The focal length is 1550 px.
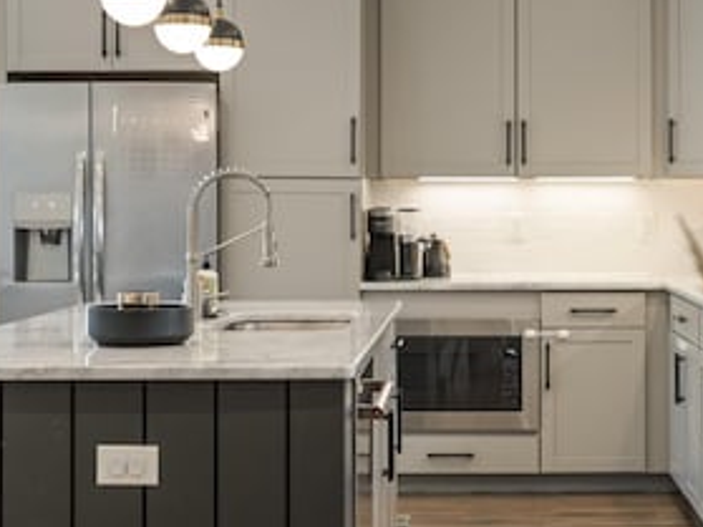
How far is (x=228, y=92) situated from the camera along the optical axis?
21.3 feet

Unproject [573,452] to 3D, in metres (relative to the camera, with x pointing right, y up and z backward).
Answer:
(0.92, -0.79, -6.42)

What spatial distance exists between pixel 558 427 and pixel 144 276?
1.80 meters

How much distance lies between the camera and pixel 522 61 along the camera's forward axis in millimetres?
6609

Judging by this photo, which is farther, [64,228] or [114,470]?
[64,228]

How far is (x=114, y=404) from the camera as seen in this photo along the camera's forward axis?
326 centimetres

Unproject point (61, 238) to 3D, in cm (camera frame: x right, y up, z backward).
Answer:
(-117, 11, -644)

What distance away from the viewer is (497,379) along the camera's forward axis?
6.43 meters

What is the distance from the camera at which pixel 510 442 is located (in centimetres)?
644

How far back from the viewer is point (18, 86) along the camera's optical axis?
6.43 metres

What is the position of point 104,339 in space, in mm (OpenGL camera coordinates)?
(-559, -170, -3604)

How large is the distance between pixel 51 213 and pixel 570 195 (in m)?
2.26

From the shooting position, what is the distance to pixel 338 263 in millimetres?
6473

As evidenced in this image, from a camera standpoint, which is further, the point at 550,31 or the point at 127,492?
the point at 550,31

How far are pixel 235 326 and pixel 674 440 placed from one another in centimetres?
252

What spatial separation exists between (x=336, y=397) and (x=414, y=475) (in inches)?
130

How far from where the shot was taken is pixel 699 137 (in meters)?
6.36

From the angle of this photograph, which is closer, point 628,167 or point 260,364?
point 260,364

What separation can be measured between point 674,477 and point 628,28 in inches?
75.3

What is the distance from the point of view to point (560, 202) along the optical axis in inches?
274

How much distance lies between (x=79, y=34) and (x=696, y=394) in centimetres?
294
